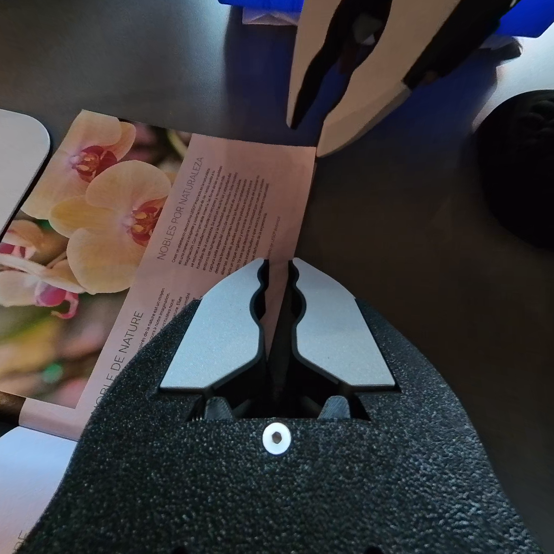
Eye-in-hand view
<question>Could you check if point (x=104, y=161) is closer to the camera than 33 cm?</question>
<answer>yes</answer>
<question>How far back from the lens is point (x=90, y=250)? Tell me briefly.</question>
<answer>14.4 cm.</answer>
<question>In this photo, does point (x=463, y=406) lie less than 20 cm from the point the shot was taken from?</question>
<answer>yes</answer>
